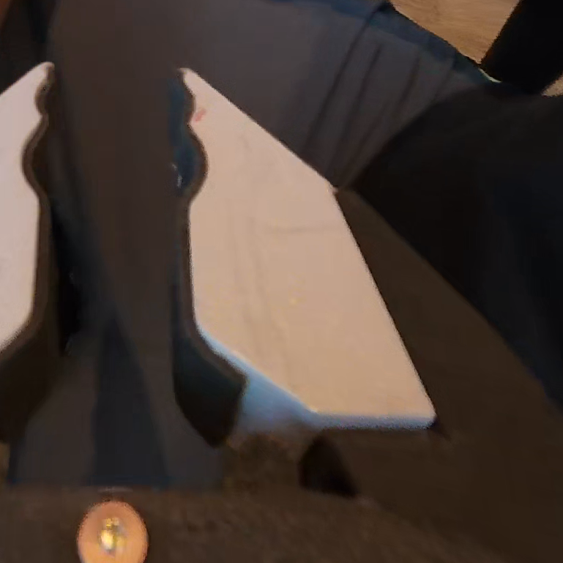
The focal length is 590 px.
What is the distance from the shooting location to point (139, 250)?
0.25m

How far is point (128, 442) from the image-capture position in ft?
0.74

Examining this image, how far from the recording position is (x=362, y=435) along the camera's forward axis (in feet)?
0.24

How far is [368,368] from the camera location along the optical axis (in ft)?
0.25

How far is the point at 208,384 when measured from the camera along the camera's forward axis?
7.7 centimetres

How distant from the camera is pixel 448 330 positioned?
0.275 feet

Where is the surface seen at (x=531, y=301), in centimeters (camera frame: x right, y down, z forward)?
(7.1, 0.2, 21.3)

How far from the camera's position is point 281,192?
3.79 inches

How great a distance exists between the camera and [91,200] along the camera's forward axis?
0.26 metres

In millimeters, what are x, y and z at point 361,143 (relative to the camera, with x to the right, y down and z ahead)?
(37, -69, 302)

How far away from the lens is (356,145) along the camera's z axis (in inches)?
11.79
